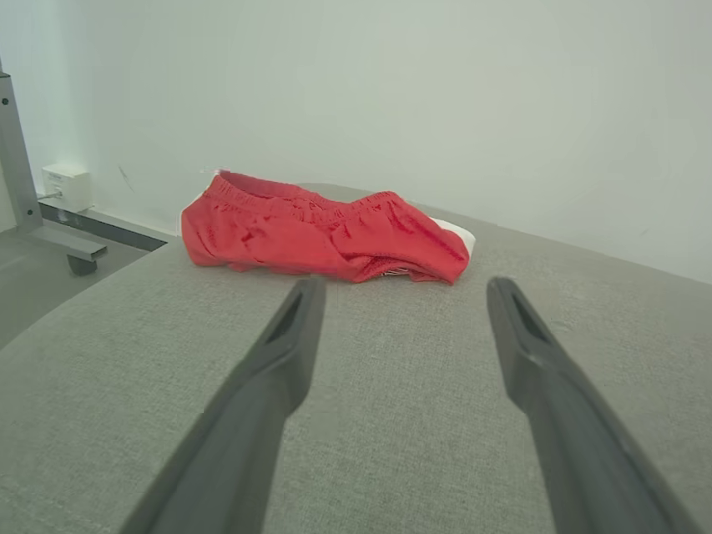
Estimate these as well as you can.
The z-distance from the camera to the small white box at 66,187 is 0.933 metres.
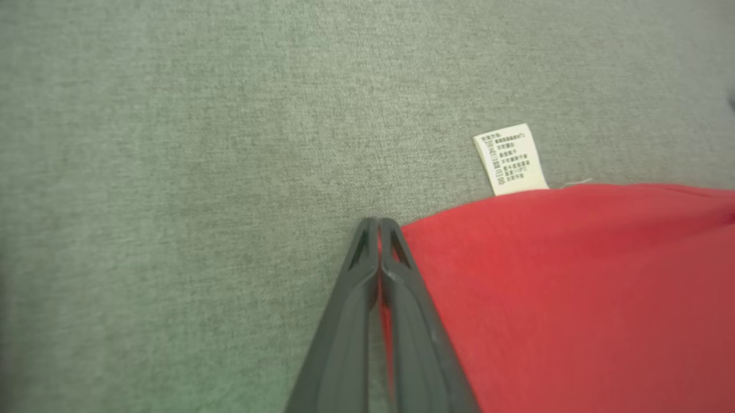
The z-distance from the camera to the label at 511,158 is 0.119 metres.
